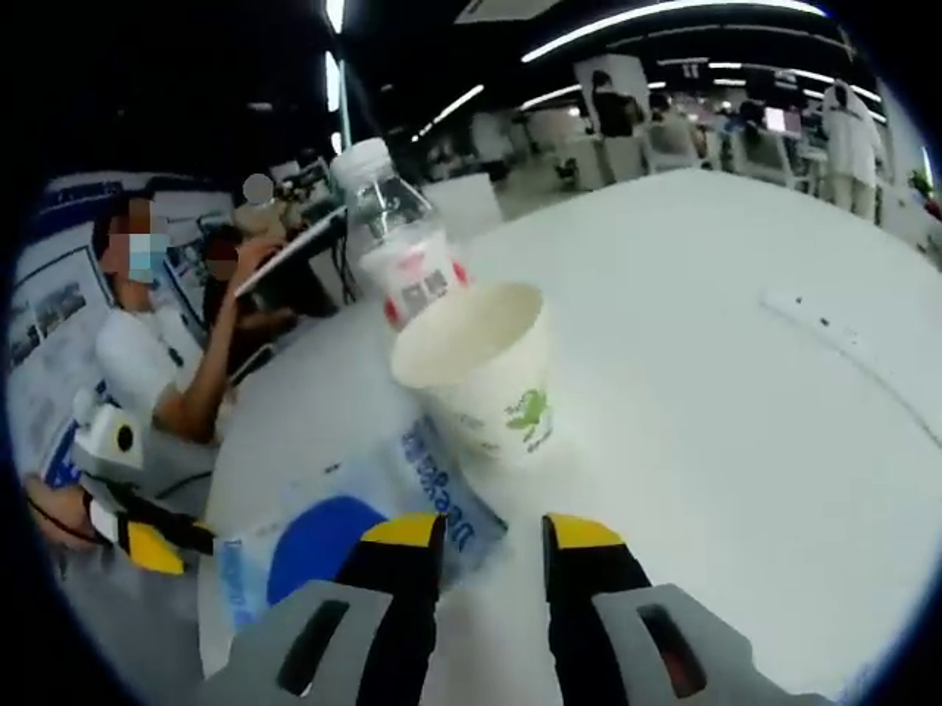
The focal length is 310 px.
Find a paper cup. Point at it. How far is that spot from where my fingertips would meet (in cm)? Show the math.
Where the fingertips would meet: at (512, 492), depth: about 12.8 cm
Paper cup: at (473, 353), depth: about 12.0 cm
Ahead = object depth - fingertip depth = 12.0 - 12.8 = -0.8 cm
Right of the fingertips: about -1.6 cm
Down from the fingertips: about -6.0 cm
Straight-line distance = sqrt(ahead^2 + right^2 + down^2) = sqrt((-0.8)^2 + (-1.6)^2 + (-6.0)^2) = 6.3 cm
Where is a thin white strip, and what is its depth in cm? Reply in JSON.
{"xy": [535, 102], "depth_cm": 313.2}
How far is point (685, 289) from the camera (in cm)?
23.0
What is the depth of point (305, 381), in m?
0.332
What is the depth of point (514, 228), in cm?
49.8
